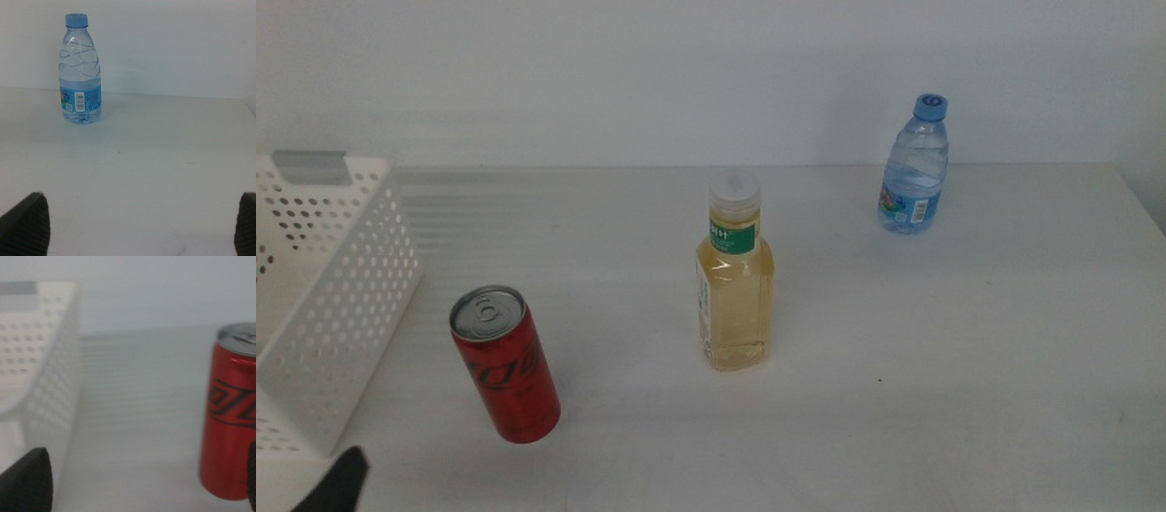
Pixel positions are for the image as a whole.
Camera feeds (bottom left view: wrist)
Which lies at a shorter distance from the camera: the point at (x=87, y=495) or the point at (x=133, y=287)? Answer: the point at (x=87, y=495)
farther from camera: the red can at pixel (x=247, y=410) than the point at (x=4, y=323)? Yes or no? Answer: no
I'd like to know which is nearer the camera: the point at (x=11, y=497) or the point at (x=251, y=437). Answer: the point at (x=11, y=497)
